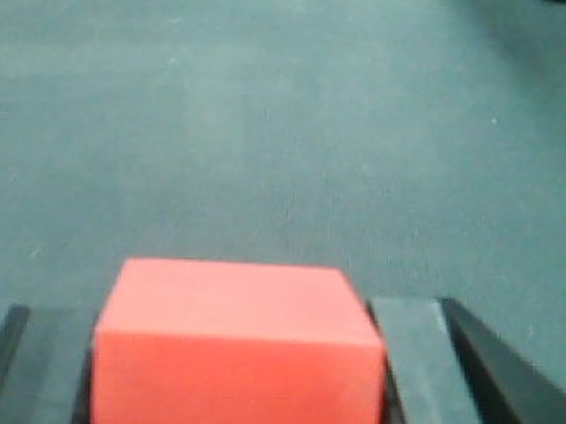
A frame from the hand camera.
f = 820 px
### How far is the dark mat @ column 223, row 93 from me, looking through this camera?
0.697 meters

### Q: distance between point column 426, row 223 and point column 463, row 376?
0.465 meters

